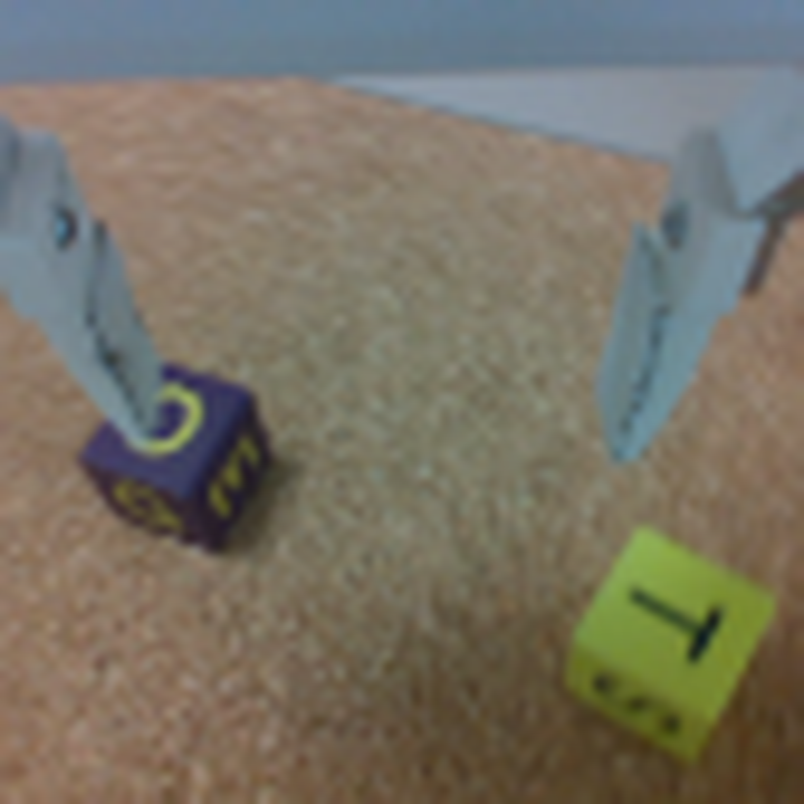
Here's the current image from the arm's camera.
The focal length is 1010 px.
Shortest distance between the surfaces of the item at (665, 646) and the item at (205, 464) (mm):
100
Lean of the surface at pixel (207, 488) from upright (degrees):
1
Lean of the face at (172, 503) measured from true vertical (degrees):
2
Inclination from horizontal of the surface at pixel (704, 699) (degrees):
1
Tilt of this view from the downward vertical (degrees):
34
